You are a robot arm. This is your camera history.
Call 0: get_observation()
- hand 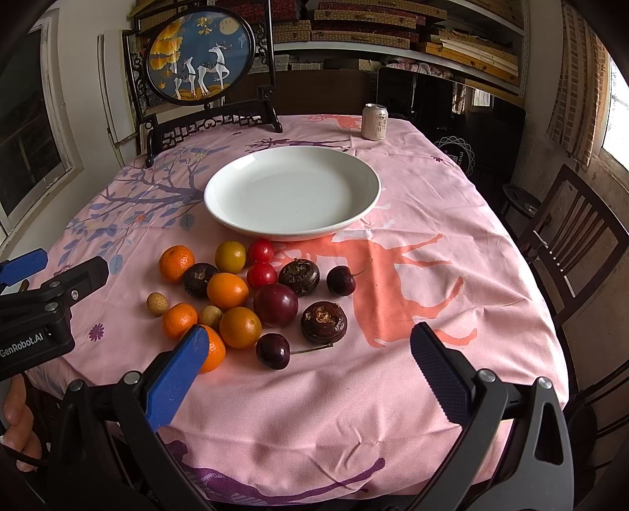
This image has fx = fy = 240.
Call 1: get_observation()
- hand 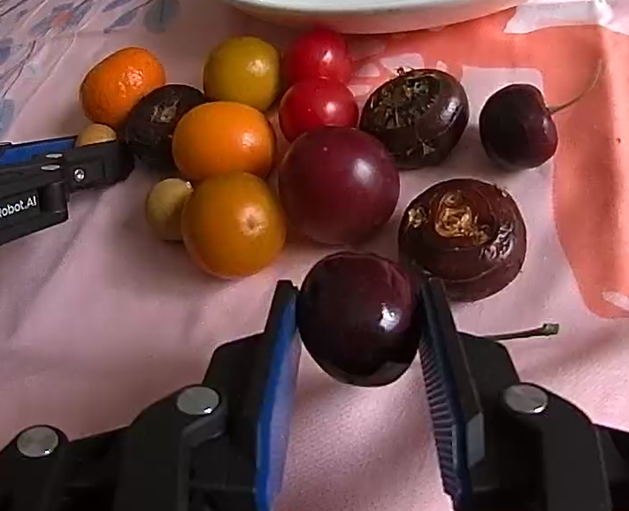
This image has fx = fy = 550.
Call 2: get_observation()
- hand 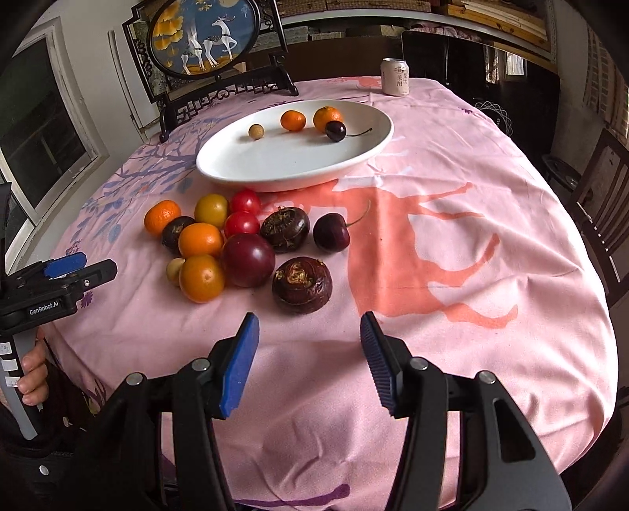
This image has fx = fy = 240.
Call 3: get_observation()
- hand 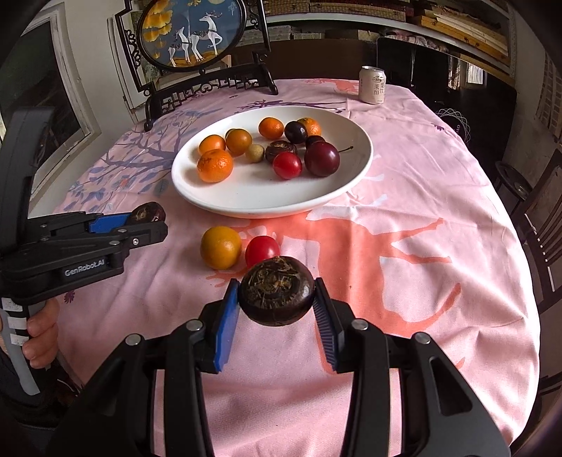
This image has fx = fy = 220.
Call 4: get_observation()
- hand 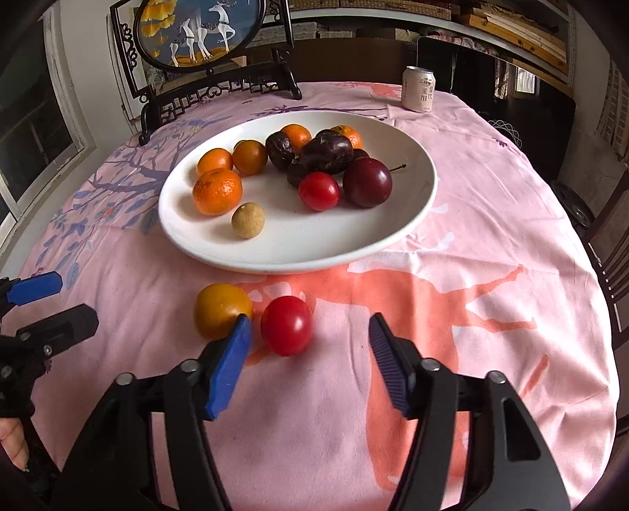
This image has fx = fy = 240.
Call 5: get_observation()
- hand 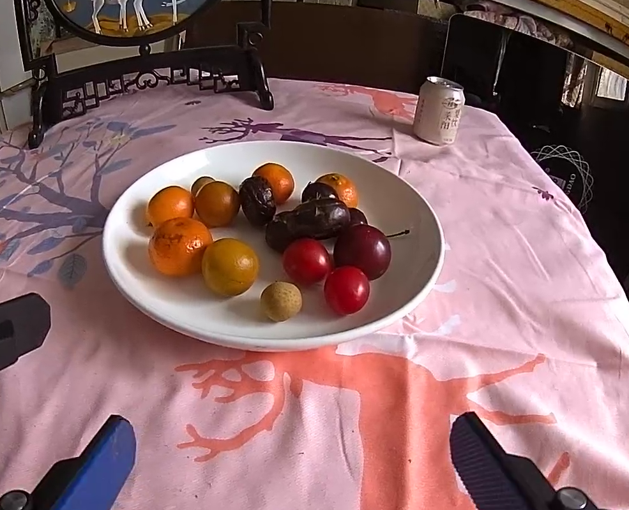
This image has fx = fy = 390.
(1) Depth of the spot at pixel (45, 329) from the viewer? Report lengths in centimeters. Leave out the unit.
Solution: 10.6
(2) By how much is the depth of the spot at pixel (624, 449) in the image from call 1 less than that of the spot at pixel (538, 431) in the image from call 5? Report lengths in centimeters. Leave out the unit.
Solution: 11.9
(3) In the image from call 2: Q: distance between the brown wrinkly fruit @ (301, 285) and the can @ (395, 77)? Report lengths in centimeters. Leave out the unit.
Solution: 51.3
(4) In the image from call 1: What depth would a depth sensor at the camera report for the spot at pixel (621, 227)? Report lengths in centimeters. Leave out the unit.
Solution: 15.6
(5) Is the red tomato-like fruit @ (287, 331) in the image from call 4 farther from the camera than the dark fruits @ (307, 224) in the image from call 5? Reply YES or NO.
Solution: NO
